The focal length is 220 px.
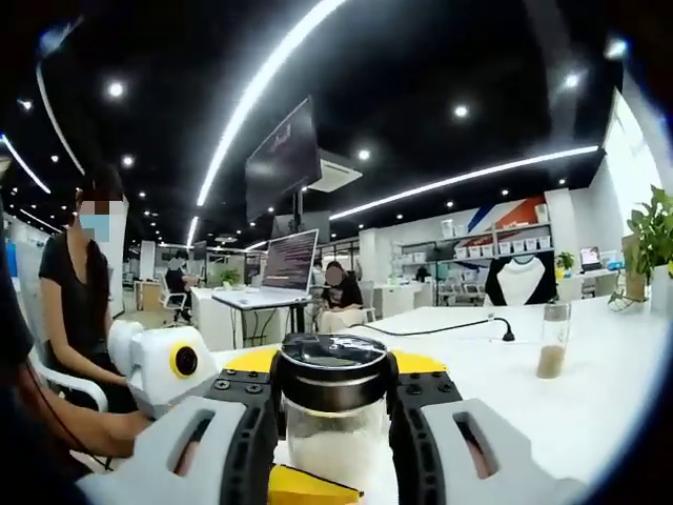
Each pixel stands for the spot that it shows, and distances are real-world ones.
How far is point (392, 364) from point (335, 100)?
2.711m

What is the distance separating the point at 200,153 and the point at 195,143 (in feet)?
0.866

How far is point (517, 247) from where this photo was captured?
340.1 centimetres

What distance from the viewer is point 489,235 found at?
13.239 feet

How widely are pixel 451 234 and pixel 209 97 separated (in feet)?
17.530

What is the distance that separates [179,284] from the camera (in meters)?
2.828

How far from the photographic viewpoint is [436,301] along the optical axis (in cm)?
370.2

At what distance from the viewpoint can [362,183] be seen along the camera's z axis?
4.279m

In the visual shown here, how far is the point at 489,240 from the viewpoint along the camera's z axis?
4.054 m

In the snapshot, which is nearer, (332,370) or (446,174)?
(332,370)

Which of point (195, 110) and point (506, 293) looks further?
point (195, 110)

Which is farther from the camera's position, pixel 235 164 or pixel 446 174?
pixel 446 174

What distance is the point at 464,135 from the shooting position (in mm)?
2539

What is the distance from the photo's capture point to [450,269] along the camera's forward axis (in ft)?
15.286

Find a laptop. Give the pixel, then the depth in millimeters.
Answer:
(289, 263), 841 millimeters

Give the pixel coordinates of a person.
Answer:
(79, 284)

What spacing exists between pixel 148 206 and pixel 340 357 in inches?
250.79

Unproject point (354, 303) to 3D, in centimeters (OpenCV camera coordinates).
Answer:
(22.7, 55.9, 239.7)

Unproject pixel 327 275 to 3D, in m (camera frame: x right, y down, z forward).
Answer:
(-0.077, 0.257, 2.542)
